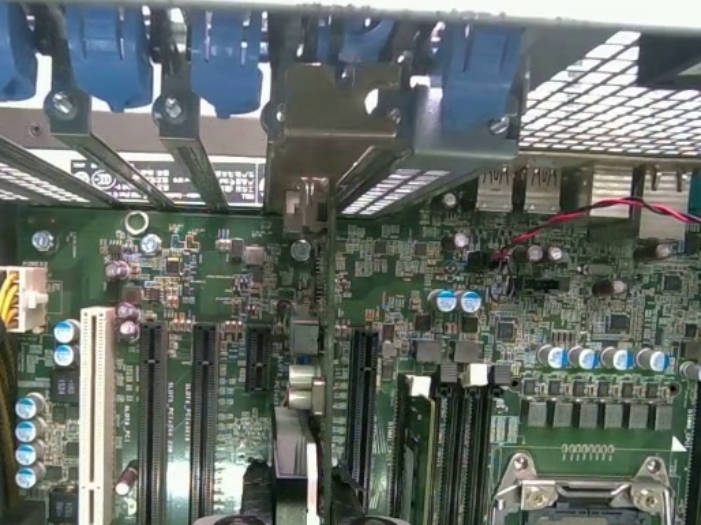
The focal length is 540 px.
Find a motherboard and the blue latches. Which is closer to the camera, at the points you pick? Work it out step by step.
Motherboard: pixel (600, 381), depth ≈ 21.6 cm
Blue latches: pixel (108, 45), depth ≈ 8.4 cm
Compare the depths: 8.4 < 21.6
Answer: blue latches
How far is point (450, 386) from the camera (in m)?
0.200
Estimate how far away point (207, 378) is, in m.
0.211
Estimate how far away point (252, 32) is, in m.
0.087
